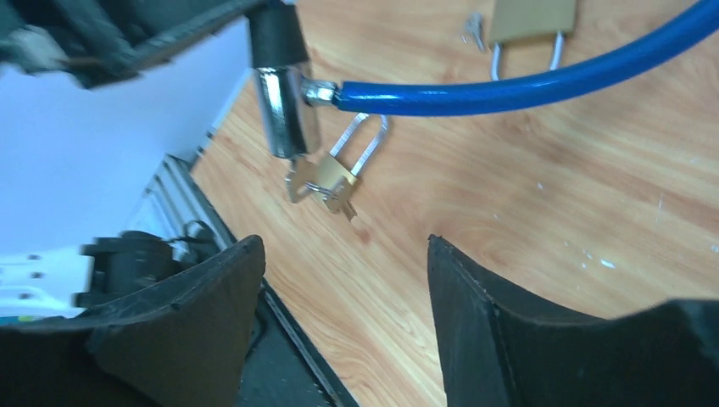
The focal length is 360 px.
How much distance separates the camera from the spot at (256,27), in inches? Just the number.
5.3

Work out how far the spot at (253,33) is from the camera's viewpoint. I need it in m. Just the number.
0.136

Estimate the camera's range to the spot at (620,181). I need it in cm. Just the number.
24.9

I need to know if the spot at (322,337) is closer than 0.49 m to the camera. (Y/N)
Y

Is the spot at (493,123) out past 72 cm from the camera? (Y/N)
N

